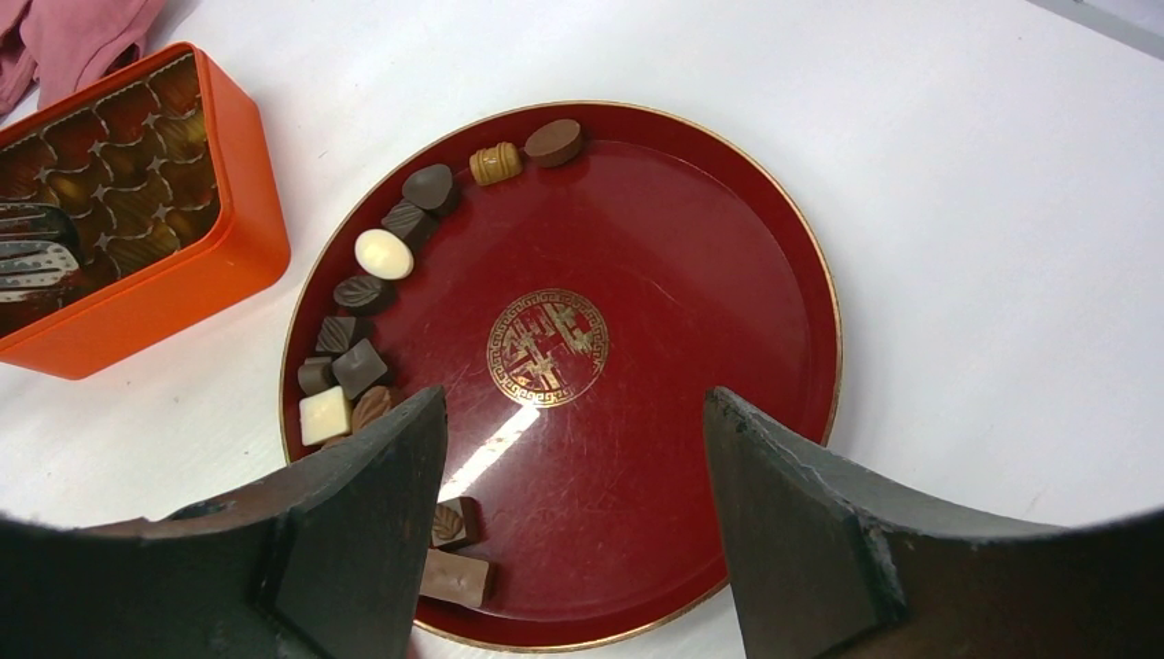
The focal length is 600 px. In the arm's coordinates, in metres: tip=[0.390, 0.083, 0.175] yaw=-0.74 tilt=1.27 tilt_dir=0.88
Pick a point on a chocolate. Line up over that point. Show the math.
Chocolate: at (365, 294)
Spot straight below the gripper: (633, 482)
Offset right in the picture: about -0.154 m
Offset up in the picture: about 0.112 m
Picture right, in the arm's axes = (cos(yaw), sin(yaw)) = (cos(-0.74), sin(-0.74)) = (0.738, -0.674)
Picture up, in the arm's axes = (-sin(yaw), cos(yaw)) = (0.674, 0.738)
Move = offset right * picture right + offset up * picture up = -0.154 * (0.738, -0.674) + 0.112 * (0.674, 0.738) = (-0.038, 0.186) m
New position = tip + move = (0.390, 0.083) + (-0.038, 0.186) = (0.352, 0.269) m
Length of the move = sqrt((-0.038)^2 + 0.186^2) = 0.190 m
Lined up before moving (within 0.02 m)? 0.190 >= 0.02, so no
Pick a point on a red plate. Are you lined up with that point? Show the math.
Red plate: at (617, 287)
Spot straight below the gripper: (633, 482)
Offset right in the picture: about -0.004 m
Offset up in the picture: about 0.107 m
Picture right, in the arm's axes = (cos(yaw), sin(yaw)) = (cos(-0.74), sin(-0.74)) = (0.738, -0.674)
Picture up, in the arm's axes = (-sin(yaw), cos(yaw)) = (0.674, 0.738)
Move = offset right * picture right + offset up * picture up = -0.004 * (0.738, -0.674) + 0.107 * (0.674, 0.738) = (0.069, 0.082) m
New position = tip + move = (0.390, 0.083) + (0.069, 0.082) = (0.459, 0.165) m
Length of the move = sqrt(0.069^2 + 0.082^2) = 0.107 m
Lined up (within 0.02 m)? 0.107 >= 0.02, so no
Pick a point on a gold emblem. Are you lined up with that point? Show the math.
Gold emblem: at (546, 349)
Spot straight below the gripper: (633, 482)
Offset right in the picture: about -0.045 m
Offset up in the picture: about 0.074 m
Picture right, in the arm's axes = (cos(yaw), sin(yaw)) = (cos(-0.74), sin(-0.74)) = (0.738, -0.674)
Picture up, in the arm's axes = (-sin(yaw), cos(yaw)) = (0.674, 0.738)
Move = offset right * picture right + offset up * picture up = -0.045 * (0.738, -0.674) + 0.074 * (0.674, 0.738) = (0.017, 0.085) m
New position = tip + move = (0.390, 0.083) + (0.017, 0.085) = (0.407, 0.168) m
Length of the move = sqrt(0.017^2 + 0.085^2) = 0.087 m
Lined up (within 0.02 m)? 0.087 >= 0.02, so no
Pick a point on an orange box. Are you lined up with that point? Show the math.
Orange box: at (176, 288)
Spot straight below the gripper: (633, 482)
Offset right in the picture: about -0.272 m
Offset up in the picture: about 0.119 m
Picture right, in the arm's axes = (cos(yaw), sin(yaw)) = (cos(-0.74), sin(-0.74)) = (0.738, -0.674)
Picture up, in the arm's axes = (-sin(yaw), cos(yaw)) = (0.674, 0.738)
Move = offset right * picture right + offset up * picture up = -0.272 * (0.738, -0.674) + 0.119 * (0.674, 0.738) = (-0.121, 0.271) m
New position = tip + move = (0.390, 0.083) + (-0.121, 0.271) = (0.269, 0.354) m
Length of the move = sqrt((-0.121)^2 + 0.271^2) = 0.297 m
Lined up (within 0.02 m)? 0.297 >= 0.02, so no
